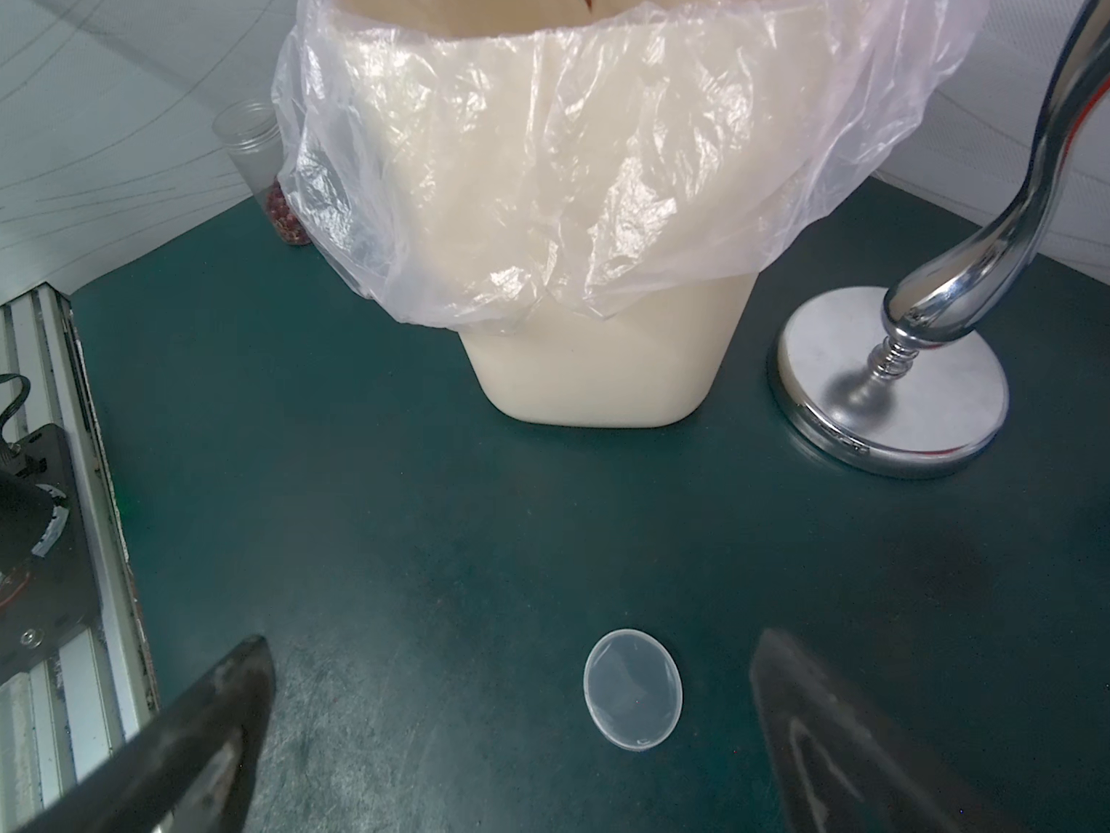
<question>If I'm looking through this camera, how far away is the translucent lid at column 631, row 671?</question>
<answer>29.3 cm or so.</answer>
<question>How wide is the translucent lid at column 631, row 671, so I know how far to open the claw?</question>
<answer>The translucent lid at column 631, row 671: about 5.6 cm.</answer>
